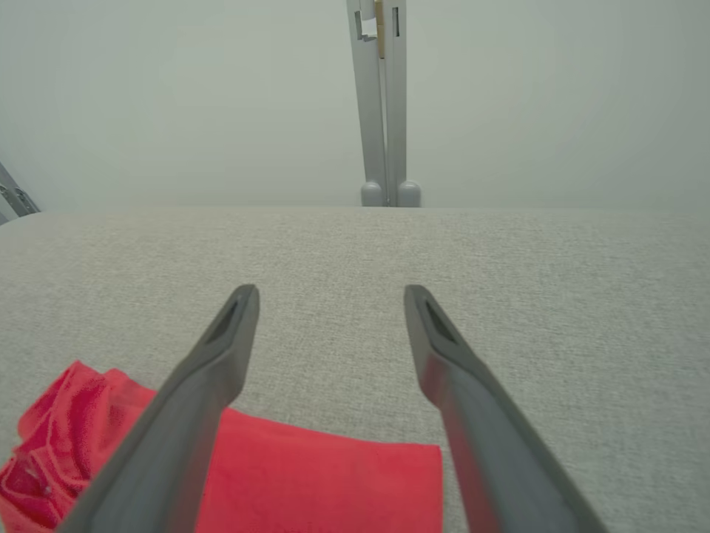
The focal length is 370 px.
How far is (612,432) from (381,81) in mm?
517

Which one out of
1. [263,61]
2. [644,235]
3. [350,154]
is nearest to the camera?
[644,235]

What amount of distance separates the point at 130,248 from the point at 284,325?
0.222 metres

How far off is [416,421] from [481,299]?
0.104 m

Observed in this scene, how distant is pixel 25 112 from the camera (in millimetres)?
712

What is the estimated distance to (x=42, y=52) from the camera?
0.611 metres

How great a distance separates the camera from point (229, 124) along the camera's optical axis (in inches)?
25.26

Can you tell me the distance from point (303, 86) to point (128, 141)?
0.414 metres

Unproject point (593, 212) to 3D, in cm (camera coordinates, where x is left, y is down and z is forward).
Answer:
(-21.7, -4.9, 35.2)

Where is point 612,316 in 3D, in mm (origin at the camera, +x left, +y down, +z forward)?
(-166, 32, 250)

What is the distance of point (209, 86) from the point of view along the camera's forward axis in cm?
60.0

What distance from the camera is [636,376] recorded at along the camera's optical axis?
0.218 m

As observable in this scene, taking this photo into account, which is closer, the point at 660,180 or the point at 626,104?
the point at 626,104

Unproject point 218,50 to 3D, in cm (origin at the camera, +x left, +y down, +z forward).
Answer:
(21.6, -34.4, 55.7)

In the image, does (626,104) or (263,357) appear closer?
(263,357)

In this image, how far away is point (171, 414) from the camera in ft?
0.203

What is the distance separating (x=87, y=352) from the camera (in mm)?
261

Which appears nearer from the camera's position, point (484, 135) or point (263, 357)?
point (263, 357)

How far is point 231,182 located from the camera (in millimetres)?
728

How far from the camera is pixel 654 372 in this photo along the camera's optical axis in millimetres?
219

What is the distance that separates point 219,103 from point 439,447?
636mm

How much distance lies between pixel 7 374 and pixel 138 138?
59.4 cm

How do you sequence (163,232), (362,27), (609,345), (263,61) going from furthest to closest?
1. (263,61)
2. (362,27)
3. (163,232)
4. (609,345)
